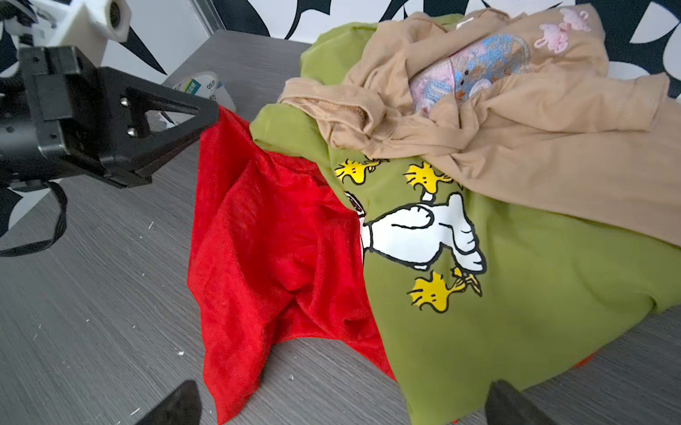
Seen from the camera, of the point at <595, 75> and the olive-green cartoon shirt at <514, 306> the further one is the point at <595, 75>.
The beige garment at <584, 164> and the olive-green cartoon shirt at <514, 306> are 12.9 cm apart.
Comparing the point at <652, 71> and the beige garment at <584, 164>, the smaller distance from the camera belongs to the beige garment at <584, 164>.
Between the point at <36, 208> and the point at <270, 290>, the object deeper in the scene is the point at <36, 208>.
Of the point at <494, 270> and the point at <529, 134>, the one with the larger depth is the point at <529, 134>.
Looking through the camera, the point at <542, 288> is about 19.6 cm away.
